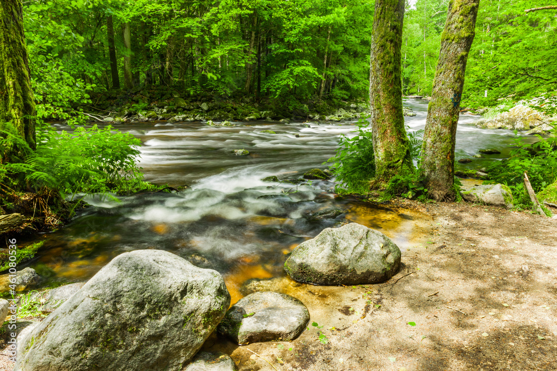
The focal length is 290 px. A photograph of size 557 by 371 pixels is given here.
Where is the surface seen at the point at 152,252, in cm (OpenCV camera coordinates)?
(-123, 66, 287)

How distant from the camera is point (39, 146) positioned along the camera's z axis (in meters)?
4.89

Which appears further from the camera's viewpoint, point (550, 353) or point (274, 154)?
point (274, 154)

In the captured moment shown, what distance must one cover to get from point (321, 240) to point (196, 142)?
37.5 ft

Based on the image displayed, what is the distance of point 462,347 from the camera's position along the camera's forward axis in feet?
8.18

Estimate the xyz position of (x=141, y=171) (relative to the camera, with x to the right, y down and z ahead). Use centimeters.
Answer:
(-422, -45, 906)

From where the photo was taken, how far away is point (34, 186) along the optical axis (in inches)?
183

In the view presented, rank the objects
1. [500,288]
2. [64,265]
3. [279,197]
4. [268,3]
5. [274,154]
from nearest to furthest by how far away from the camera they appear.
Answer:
[500,288] < [64,265] < [279,197] < [274,154] < [268,3]

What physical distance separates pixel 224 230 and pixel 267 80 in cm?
1962

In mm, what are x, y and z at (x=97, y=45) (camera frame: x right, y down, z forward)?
(-14346, -11063, 23234)

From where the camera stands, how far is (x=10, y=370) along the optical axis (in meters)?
2.17

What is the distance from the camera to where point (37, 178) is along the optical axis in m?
4.59

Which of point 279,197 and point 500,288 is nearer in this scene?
point 500,288

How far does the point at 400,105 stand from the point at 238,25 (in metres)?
18.4

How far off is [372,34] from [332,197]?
3.62m

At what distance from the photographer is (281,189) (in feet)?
24.8

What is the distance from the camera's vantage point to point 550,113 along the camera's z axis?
7.21 meters

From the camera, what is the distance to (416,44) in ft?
157

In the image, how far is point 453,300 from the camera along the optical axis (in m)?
3.10

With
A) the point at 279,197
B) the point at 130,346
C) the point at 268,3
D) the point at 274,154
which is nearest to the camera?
the point at 130,346

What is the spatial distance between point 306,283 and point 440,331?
1.55 meters

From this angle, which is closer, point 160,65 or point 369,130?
point 369,130

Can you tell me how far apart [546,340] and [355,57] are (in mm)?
30117
